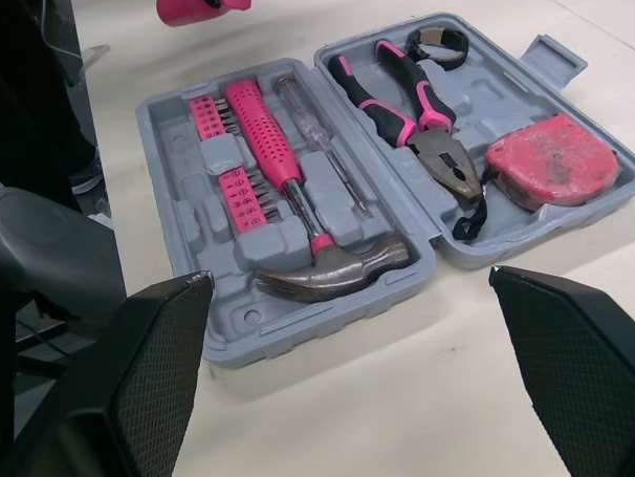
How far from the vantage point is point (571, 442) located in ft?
0.236

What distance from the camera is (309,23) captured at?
0.365 m

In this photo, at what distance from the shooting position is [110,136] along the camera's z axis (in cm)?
29.0

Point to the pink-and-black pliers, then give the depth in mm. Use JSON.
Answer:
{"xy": [427, 100], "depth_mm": 261}

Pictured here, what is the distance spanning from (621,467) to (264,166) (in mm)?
214

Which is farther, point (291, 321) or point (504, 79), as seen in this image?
point (504, 79)

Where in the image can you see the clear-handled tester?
[318,136]

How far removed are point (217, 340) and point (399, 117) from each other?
0.170 metres

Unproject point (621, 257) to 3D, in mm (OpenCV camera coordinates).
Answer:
(153, 10, 207)

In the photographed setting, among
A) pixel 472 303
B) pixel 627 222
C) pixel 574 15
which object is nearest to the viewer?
pixel 472 303

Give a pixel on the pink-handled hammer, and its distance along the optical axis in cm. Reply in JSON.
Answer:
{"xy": [259, 122], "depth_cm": 26.4}

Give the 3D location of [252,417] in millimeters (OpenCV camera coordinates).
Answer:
(-28, 76, 173)

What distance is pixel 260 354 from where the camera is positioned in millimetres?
182

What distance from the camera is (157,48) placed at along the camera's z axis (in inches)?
14.02

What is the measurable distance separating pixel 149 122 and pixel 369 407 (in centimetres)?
21.8

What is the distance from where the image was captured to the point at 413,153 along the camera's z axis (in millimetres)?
243

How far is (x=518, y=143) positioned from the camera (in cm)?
23.5

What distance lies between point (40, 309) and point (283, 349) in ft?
0.962

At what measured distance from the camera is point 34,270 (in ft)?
1.080

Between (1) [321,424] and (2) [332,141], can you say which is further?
(2) [332,141]
